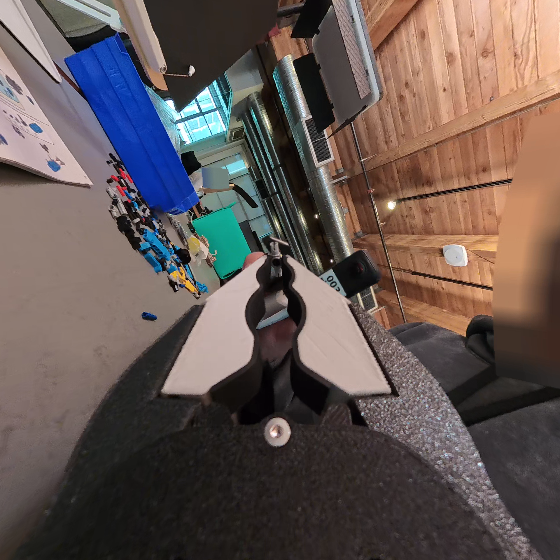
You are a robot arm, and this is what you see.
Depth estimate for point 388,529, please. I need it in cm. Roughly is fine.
Maybe 4 cm.

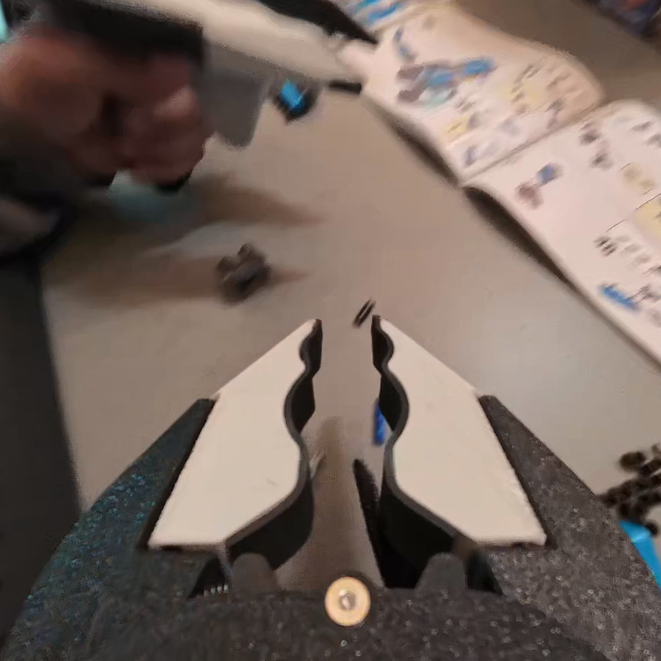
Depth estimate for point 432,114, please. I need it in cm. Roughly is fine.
Maybe 28 cm.

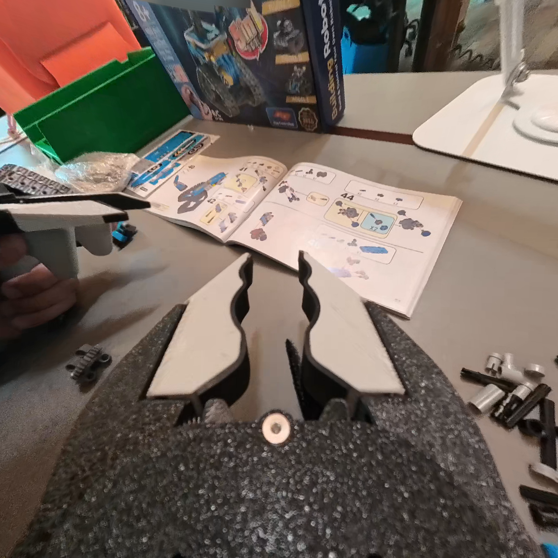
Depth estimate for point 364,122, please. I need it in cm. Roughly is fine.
Maybe 31 cm.

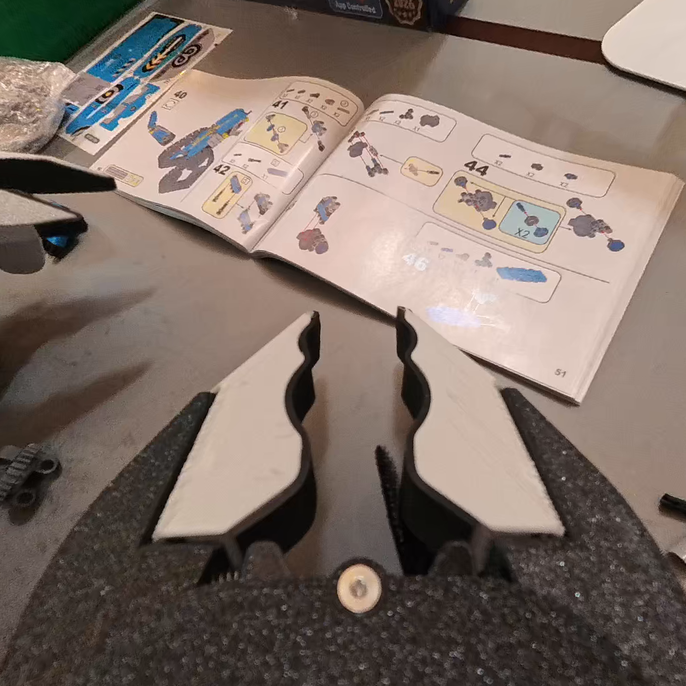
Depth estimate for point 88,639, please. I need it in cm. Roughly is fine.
Maybe 5 cm.

